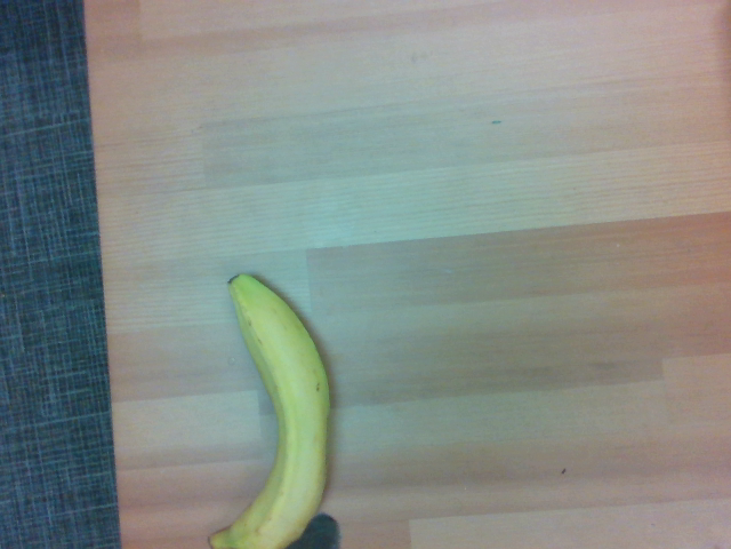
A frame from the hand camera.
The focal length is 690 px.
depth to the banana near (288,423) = 41.5 centimetres
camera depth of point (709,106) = 43.4 centimetres
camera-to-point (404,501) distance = 43.1 centimetres
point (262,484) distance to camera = 44.0 centimetres
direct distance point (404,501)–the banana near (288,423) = 8.9 centimetres
